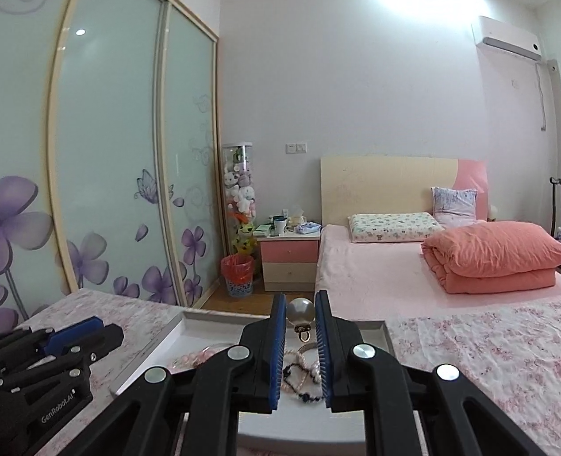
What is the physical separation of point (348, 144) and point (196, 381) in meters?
2.261

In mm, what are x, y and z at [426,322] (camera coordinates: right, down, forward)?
(239, 158, 386)

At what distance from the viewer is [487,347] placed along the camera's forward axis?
0.288 m

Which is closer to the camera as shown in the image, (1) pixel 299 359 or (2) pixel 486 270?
(1) pixel 299 359

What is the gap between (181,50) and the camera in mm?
1566

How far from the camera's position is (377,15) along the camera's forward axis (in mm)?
1788

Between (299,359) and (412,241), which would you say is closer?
(299,359)

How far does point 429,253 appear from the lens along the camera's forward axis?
4.434 ft

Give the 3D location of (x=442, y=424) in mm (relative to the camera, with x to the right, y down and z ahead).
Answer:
(37, 47, 44)

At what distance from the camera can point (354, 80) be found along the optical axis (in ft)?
6.531

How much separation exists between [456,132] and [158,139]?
7.560ft

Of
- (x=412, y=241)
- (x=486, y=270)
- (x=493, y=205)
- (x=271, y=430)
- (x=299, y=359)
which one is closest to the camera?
(x=271, y=430)

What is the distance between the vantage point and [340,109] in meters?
2.072

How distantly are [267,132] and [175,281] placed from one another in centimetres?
140.5

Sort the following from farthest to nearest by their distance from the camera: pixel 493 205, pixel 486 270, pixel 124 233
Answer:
1. pixel 493 205
2. pixel 124 233
3. pixel 486 270

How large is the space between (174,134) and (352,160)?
1362mm

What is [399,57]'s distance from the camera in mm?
1855

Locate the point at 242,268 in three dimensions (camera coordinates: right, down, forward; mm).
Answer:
(-286, 306, 2032)

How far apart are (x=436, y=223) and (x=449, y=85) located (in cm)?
128.4

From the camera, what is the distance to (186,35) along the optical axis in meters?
1.589

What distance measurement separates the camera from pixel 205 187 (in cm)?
212.7

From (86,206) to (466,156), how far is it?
2.704 meters

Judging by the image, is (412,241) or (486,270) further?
(412,241)
